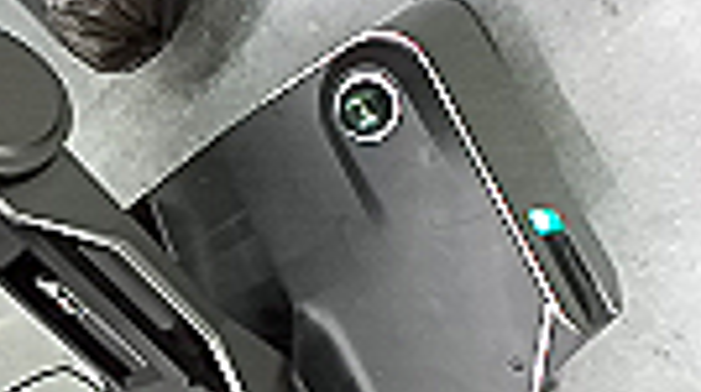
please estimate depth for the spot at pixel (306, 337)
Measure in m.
0.438 m

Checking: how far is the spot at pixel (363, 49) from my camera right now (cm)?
36.6 cm

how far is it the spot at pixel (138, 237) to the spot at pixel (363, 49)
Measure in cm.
22.2 cm

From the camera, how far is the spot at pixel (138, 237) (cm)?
34.8 cm

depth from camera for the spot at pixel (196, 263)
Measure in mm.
581 mm

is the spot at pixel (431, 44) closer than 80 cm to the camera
yes

